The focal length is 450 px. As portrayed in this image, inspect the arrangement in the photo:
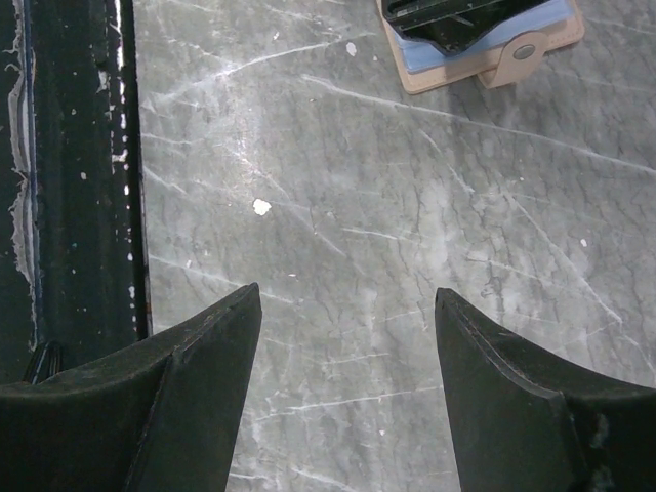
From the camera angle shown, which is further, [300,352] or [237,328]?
[300,352]

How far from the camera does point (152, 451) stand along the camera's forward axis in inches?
3.03

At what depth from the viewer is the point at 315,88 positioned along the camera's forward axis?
0.861ft

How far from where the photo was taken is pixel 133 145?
0.280m

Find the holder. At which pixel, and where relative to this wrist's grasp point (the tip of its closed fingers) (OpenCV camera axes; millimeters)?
(432, 77), offset (54, -115, 101)

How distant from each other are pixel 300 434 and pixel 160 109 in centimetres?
21.0

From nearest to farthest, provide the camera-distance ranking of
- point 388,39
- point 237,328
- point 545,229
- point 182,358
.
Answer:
point 182,358 < point 237,328 < point 545,229 < point 388,39

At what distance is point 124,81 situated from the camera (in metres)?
0.283

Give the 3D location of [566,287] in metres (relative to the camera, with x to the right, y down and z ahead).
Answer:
(0.130, 0.023, 0.233)

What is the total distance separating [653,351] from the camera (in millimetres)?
223

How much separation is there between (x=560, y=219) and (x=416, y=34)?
0.409ft

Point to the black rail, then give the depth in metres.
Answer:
[32, 174], 0.285 metres

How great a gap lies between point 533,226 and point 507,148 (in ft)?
0.150

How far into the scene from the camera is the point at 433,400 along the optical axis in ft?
0.793

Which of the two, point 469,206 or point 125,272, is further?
point 125,272

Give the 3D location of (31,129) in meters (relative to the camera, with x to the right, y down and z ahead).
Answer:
(-0.184, -0.072, 0.288)

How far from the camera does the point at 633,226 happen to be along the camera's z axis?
0.749ft

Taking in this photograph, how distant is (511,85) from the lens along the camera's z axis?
243 millimetres

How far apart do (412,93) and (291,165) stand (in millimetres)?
81
